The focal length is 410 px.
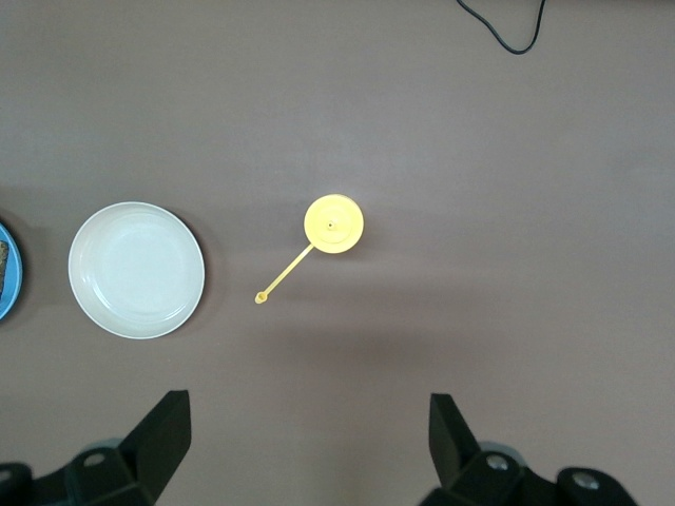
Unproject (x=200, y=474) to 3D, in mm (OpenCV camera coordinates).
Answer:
(-218, 345, 634)

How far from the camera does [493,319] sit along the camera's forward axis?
598 mm

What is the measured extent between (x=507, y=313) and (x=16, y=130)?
76.6cm

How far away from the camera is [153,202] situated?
59.5 cm

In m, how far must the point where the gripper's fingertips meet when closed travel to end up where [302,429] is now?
0.506

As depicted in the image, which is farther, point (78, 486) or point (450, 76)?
point (450, 76)

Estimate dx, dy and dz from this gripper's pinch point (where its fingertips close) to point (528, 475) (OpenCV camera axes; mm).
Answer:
(60, -3, -59)

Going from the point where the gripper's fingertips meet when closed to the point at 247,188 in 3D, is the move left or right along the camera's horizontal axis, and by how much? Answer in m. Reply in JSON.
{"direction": "left", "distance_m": 0.123}

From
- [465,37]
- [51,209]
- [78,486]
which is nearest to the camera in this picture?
[78,486]

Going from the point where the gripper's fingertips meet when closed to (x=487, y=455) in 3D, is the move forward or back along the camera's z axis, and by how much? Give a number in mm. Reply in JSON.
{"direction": "back", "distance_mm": 56}

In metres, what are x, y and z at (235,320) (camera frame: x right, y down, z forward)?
(-0.156, 0.099, 0.609)

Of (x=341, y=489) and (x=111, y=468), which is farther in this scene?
(x=341, y=489)

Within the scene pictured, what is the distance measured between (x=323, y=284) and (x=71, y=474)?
50.0 cm

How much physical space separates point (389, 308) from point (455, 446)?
0.488 metres

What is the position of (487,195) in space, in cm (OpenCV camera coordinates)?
(21.0, -8.5, 58.0)

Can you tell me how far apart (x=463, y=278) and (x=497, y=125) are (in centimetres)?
22.1

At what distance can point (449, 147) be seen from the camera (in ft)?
1.887

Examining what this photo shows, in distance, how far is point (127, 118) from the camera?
0.583 meters

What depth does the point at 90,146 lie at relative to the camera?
58.9 centimetres

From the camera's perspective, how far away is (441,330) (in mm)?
601

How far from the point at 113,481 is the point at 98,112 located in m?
0.624

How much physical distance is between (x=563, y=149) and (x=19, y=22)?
0.789m

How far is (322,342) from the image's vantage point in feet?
1.995

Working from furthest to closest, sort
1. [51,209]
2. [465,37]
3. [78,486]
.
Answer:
1. [51,209]
2. [465,37]
3. [78,486]

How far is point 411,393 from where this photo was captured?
0.612m

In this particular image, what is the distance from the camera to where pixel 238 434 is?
2.054ft

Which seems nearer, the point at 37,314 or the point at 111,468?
the point at 111,468
